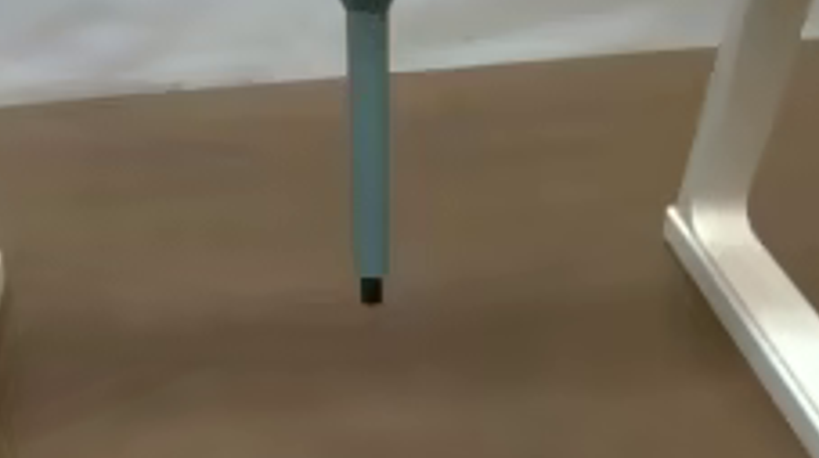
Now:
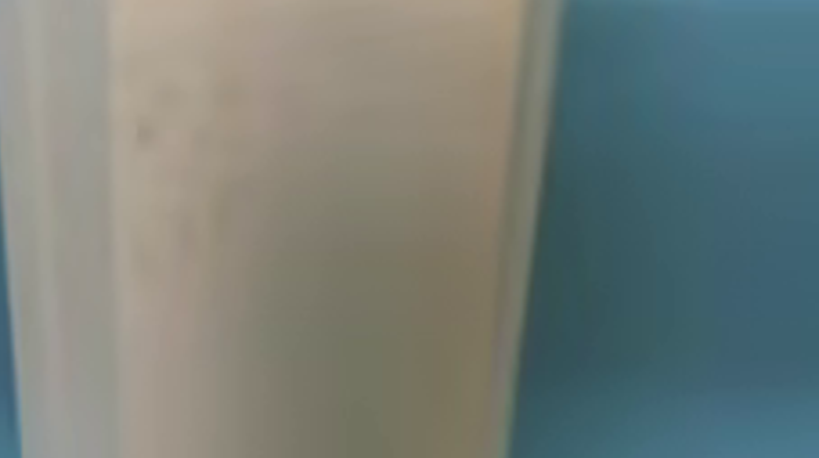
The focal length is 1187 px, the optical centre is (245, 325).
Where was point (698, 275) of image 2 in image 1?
out of view
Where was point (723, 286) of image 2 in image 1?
out of view
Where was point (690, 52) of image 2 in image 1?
out of view
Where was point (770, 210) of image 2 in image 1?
out of view
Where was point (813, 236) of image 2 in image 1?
out of view
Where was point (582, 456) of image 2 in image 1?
out of view
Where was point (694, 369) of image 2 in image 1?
out of view
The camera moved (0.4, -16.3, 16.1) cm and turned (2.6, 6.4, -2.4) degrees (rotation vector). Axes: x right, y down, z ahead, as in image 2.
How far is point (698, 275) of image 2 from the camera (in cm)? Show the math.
Same point in image 1: out of view, so can't triangulate
Depth by eye ≈ 9.3 cm
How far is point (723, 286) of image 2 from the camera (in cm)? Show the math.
Same point in image 1: out of view, so can't triangulate
Depth by eye ≈ 9.3 cm
